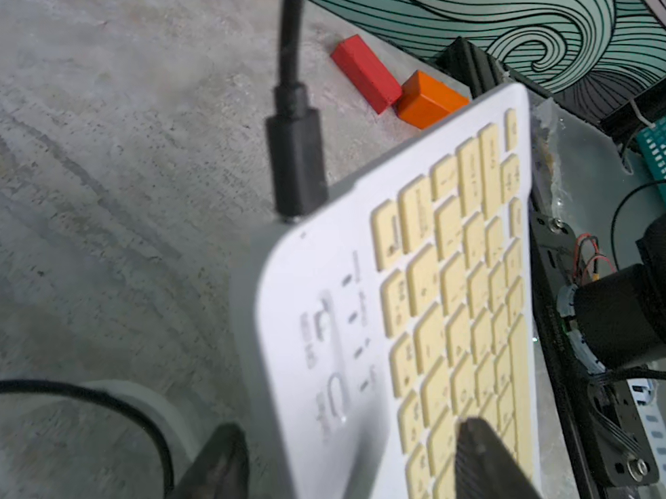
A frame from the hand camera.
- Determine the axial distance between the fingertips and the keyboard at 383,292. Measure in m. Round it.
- 0.01 meters
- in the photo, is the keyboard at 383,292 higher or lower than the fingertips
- higher
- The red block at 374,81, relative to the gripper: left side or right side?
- right
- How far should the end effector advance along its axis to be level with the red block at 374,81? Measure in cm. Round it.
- 29 centimeters
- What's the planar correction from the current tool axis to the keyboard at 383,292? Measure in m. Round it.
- right: 0.01 meters and up: 0.03 meters
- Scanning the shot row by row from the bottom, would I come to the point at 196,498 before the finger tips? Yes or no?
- yes
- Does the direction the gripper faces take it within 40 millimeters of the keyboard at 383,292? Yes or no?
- yes
